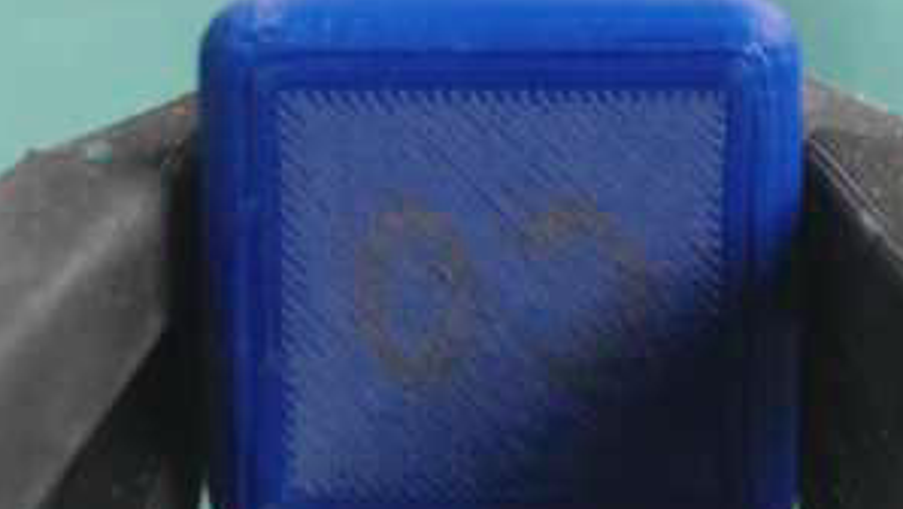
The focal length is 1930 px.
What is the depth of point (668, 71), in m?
0.136
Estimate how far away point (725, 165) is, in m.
0.137
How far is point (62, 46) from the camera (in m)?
0.577
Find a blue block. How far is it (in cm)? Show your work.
Position in the image: (504, 186)
Endpoints: (207, 257), (786, 257)
Apparent span = 786 - 207 = 579 px
Real span ≈ 4.2 cm
Depth = focal length · real span / apparent span = 1930 · 4.2 / 579 = 14.0 cm
